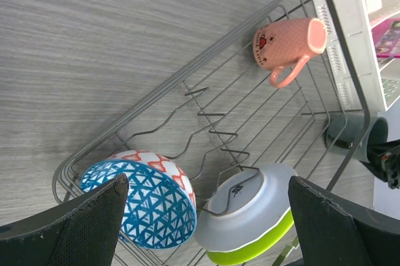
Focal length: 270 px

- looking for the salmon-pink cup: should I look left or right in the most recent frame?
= right
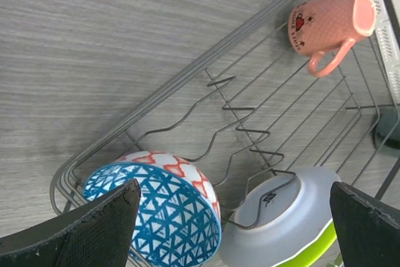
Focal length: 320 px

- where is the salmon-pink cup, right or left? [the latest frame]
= right
